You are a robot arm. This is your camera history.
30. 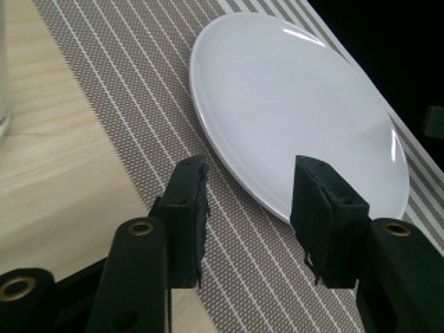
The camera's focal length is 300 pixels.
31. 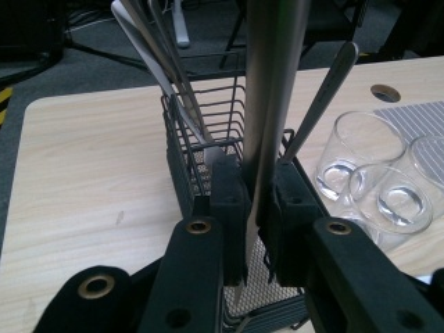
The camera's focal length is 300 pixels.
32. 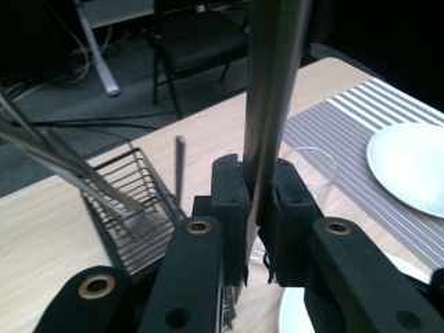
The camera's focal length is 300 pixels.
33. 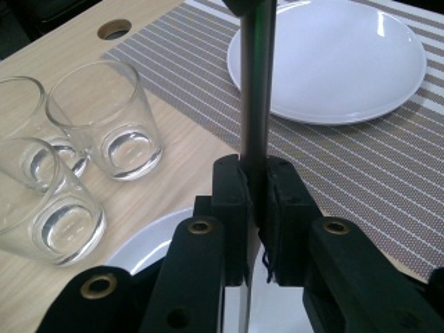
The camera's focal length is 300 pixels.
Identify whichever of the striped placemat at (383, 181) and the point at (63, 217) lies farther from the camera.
striped placemat at (383, 181)

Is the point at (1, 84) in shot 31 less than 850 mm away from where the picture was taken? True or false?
False

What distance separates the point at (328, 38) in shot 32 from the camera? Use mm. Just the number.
1745

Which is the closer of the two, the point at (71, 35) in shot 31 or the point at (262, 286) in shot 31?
point at (262, 286) in shot 31

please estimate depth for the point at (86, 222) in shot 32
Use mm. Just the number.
452

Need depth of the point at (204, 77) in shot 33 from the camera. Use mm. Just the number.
346

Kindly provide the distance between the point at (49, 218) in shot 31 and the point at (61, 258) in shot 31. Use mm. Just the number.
50

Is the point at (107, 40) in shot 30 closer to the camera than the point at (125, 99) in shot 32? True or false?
True

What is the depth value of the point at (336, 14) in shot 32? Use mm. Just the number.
1613

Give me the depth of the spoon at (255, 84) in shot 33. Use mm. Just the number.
81

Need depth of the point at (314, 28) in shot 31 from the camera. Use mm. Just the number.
1102

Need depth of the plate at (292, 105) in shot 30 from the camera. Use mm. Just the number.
244

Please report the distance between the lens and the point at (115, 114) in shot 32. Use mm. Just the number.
1644

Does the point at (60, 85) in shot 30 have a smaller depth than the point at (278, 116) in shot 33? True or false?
True

